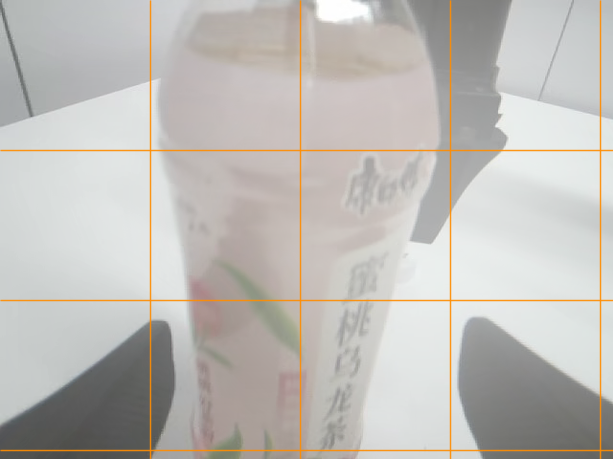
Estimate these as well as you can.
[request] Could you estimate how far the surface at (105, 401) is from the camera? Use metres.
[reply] about 0.082 m
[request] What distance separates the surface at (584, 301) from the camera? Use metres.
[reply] about 0.290 m
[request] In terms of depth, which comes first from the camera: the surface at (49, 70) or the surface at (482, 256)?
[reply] the surface at (482, 256)
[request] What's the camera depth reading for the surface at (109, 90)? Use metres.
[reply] about 0.626 m
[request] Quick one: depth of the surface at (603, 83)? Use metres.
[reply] about 0.609 m
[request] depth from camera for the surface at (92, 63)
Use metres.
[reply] about 0.596 m
